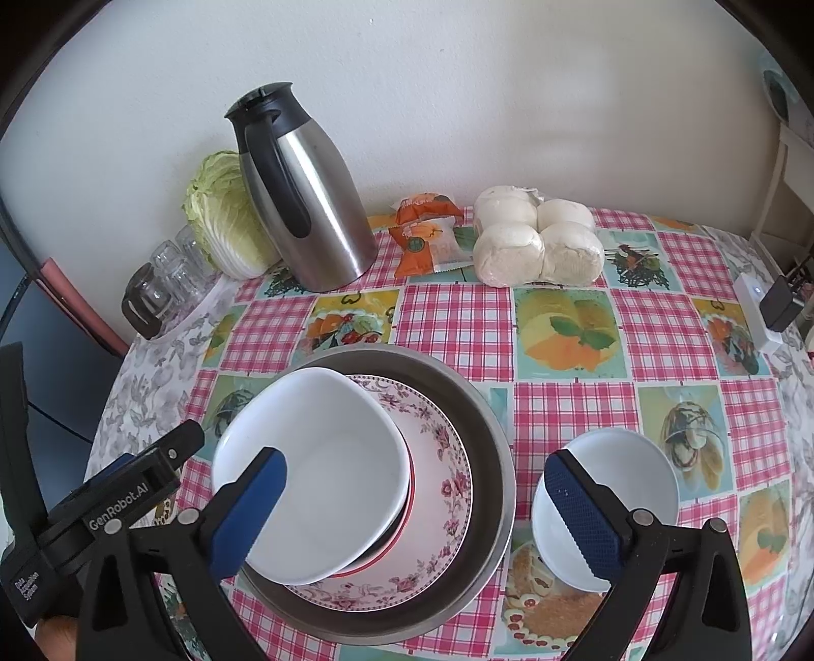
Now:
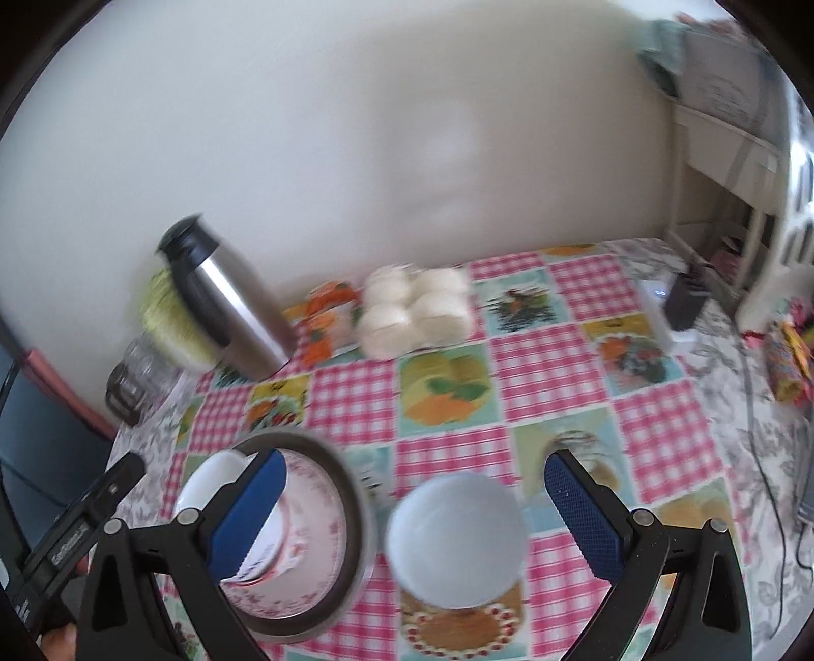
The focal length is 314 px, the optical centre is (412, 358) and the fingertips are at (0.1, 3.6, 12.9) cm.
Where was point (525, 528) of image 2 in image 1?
[677, 495]
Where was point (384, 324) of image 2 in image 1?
[514, 243]
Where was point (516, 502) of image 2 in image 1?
[670, 465]
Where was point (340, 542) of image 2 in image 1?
[463, 508]
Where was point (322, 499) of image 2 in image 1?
[436, 447]
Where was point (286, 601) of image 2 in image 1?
[364, 586]
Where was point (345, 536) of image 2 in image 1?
[470, 500]
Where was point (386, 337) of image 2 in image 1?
[513, 258]
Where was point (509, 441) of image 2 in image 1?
[636, 401]
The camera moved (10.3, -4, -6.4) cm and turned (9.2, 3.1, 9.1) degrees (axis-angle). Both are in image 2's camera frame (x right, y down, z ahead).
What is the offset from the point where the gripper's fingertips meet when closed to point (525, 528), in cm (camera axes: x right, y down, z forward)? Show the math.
Match in image 1: (677, 495)
Lens distortion: too large to triangulate
Depth: about 20.2 cm
Right of the camera: about 8.6 cm
Down from the camera: about 12.9 cm
From the fingertips = (right, down, depth) - fingertips = (8.6, 12.9, 20.2) - (0.1, 3.6, 12.9) = (8.5, 9.3, 7.3) cm
Between the fingers? no
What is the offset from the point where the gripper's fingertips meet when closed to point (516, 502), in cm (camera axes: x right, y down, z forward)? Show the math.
Match in image 1: (670, 465)
Lens distortion: too large to triangulate
Depth: about 21.7 cm
Right of the camera: about 8.1 cm
Down from the camera: about 11.2 cm
From the fingertips = (right, down, depth) - fingertips = (8.1, 11.2, 21.7) - (0.1, 3.6, 12.9) = (8.0, 7.6, 8.8) cm
Between the fingers? no
